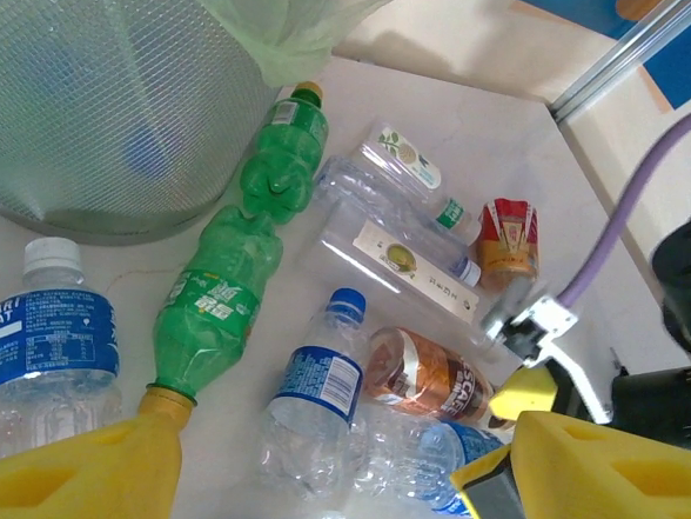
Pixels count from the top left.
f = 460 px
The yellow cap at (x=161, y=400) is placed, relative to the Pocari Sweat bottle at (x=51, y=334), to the right in this shot.
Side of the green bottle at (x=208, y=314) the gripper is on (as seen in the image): right
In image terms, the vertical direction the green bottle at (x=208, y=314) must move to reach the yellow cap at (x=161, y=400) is down.
